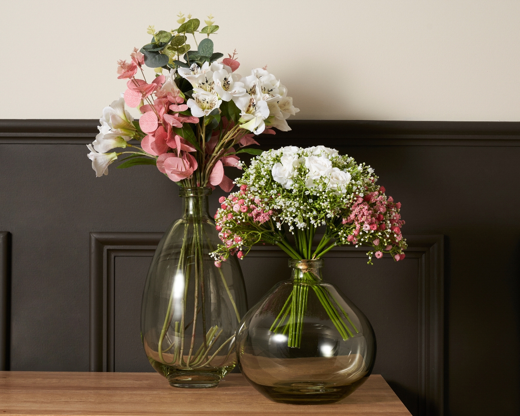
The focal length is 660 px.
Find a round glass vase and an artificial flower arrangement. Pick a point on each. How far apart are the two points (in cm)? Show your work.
Round glass vase: at (192, 301), depth ≈ 102.1 cm
Artificial flower arrangement: at (189, 110), depth ≈ 103.4 cm
Difference across the image ≈ 29.9 cm
Depth difference = 103.4 - 102.1 = 1.3 cm
Total distance = sqrt(difference across the image^2 + depth difference^2) = sqrt(29.9^2 + 1.3^2) = 29.9 cm
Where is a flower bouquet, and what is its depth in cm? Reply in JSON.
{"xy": [192, 159], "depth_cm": 103.6}
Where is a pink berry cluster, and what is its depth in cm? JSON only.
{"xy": [241, 224], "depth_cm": 97.2}
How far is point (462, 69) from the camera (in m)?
1.217
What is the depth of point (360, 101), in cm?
122.2
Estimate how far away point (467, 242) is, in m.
1.209
